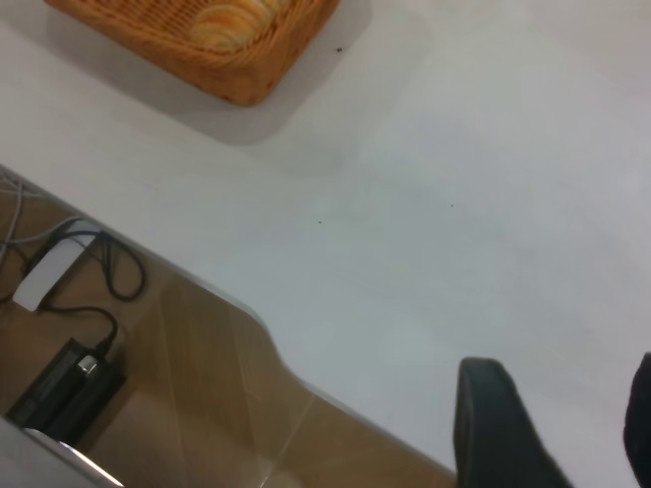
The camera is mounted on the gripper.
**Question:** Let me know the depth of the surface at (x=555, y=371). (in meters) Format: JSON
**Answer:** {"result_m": 0.421}

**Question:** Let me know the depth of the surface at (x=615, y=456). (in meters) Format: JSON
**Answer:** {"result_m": 0.398}

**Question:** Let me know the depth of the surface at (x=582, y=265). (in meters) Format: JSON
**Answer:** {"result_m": 0.455}

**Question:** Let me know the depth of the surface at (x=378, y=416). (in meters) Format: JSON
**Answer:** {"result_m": 0.407}

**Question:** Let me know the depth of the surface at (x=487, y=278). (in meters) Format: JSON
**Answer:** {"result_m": 0.450}

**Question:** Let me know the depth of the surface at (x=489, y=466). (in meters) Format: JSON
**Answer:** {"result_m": 0.087}

